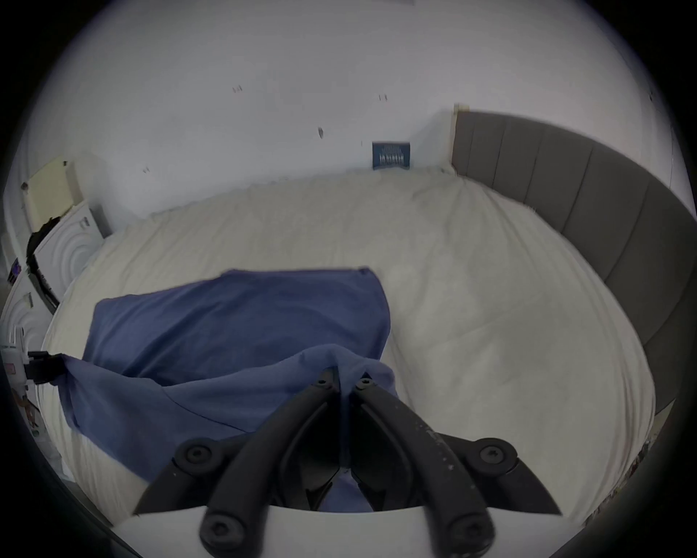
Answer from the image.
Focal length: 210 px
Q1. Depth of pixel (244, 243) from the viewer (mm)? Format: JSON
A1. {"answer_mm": 384}

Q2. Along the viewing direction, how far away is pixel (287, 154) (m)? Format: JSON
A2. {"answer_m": 0.781}

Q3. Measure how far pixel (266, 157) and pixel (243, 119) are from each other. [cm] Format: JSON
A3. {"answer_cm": 21.7}

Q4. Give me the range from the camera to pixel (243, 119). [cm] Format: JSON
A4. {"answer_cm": 63.5}

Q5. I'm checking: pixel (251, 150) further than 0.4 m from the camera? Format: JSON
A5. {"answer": true}

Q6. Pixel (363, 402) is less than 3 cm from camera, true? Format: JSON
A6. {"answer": false}

